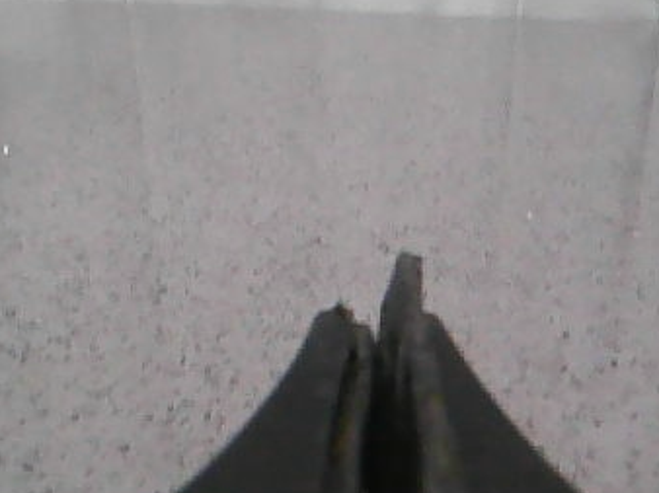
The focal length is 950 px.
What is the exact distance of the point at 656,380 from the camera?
295mm

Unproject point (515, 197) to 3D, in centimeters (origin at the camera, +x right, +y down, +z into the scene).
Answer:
(8.4, -2.2, 42.5)

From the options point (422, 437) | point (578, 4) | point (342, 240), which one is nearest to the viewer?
point (422, 437)

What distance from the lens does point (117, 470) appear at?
0.861 feet

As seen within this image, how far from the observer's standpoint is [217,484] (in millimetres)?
81

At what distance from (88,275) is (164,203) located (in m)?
0.067

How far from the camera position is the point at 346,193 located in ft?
1.412

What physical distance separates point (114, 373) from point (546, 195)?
215 mm

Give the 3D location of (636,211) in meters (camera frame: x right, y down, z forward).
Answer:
(0.134, -0.015, 0.412)

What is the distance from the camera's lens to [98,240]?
1.275 feet

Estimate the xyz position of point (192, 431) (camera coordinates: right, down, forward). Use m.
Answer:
(-0.038, 0.051, 0.276)

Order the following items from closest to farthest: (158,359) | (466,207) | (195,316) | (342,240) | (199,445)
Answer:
(199,445)
(158,359)
(195,316)
(342,240)
(466,207)

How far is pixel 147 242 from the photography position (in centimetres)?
38.7

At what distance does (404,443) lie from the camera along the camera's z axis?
3.98 inches

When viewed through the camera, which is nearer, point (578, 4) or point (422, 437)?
point (422, 437)

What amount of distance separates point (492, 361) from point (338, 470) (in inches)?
8.80

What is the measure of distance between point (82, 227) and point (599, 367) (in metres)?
0.215

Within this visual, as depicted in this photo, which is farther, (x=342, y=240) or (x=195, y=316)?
(x=342, y=240)

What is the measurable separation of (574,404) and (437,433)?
0.679 ft

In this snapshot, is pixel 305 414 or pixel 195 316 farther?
pixel 195 316

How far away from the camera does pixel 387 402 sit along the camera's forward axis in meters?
0.116

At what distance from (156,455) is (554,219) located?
20.8cm

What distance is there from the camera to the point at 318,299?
0.343 m
